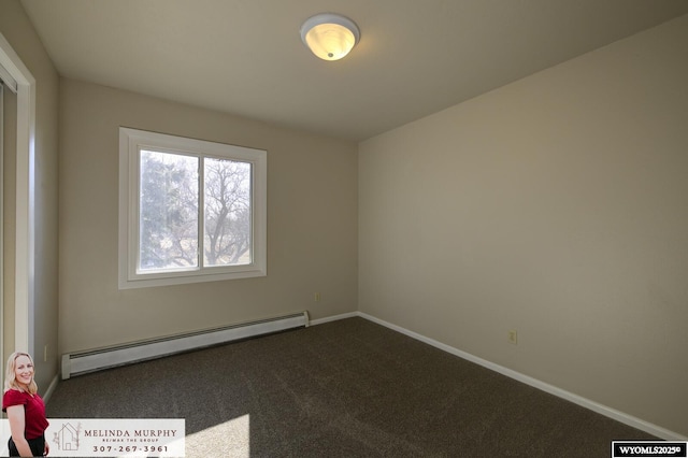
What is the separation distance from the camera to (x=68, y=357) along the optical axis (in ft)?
8.20

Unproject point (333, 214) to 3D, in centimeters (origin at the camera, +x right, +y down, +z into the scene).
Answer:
(-15, -21, 420)

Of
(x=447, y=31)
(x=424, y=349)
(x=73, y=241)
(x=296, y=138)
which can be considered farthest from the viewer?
(x=296, y=138)

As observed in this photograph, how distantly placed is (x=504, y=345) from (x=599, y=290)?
0.92 metres

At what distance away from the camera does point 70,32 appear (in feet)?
6.51

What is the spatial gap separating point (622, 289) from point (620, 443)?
37.9 inches

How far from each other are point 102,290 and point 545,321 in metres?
3.93

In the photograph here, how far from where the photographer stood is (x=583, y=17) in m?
1.81

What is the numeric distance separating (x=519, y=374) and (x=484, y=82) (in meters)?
2.60

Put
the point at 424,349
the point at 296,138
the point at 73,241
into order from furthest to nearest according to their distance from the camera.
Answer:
the point at 296,138
the point at 424,349
the point at 73,241

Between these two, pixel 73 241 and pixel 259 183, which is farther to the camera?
pixel 259 183

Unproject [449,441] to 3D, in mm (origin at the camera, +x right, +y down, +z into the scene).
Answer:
(665, 1334, 1830)

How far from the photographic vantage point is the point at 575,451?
1751 millimetres

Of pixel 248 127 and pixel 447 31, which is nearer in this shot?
pixel 447 31

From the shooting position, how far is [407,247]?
12.0ft

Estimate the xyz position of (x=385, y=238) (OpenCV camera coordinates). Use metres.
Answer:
(0.57, 0.13, 3.99)

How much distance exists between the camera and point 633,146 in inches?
77.5

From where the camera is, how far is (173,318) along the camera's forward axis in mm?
3053

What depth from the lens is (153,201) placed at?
9.71 ft

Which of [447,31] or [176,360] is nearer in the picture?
[447,31]

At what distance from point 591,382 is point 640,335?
1.60 feet

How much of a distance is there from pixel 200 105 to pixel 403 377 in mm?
3404

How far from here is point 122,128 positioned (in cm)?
278
